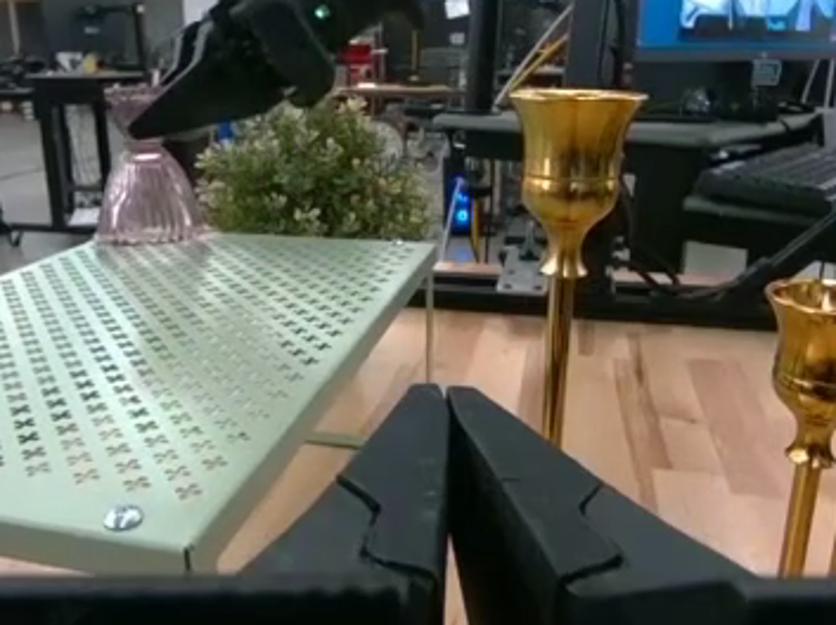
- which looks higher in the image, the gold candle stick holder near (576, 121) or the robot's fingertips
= the gold candle stick holder near (576, 121)
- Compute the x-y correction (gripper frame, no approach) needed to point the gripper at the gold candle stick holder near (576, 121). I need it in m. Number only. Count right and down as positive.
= 0.035, -0.031
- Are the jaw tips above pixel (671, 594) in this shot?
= yes
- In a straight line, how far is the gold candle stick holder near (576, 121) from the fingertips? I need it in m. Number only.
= 0.092
